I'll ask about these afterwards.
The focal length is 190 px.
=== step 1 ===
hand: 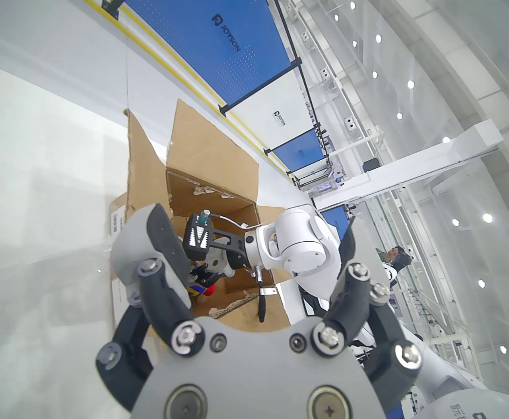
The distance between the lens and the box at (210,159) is 0.4 m.
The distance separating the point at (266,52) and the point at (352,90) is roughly 6.5 m.
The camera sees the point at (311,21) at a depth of 6.4 m.
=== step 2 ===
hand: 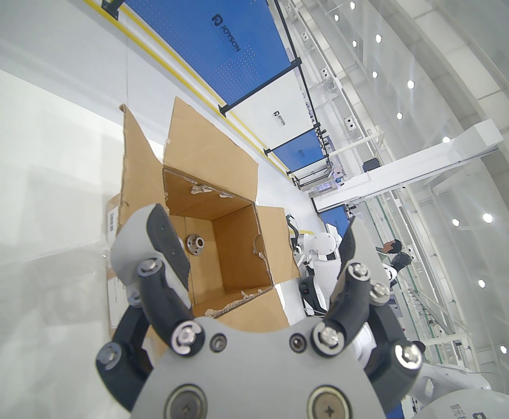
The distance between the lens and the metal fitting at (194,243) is 0.5 m.
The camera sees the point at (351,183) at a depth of 6.1 m.
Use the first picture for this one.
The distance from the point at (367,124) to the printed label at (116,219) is 8.0 m.
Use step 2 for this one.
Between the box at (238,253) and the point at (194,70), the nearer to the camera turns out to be the box at (238,253).
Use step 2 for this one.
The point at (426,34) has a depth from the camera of 4.7 m.
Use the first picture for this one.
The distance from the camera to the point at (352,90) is 6.8 m.
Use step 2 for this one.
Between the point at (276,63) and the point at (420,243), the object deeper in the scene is the point at (420,243).
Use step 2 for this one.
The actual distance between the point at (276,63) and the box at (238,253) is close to 2.3 m.
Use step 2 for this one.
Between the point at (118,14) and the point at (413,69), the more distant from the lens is the point at (413,69).
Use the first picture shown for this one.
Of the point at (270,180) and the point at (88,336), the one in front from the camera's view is the point at (88,336).
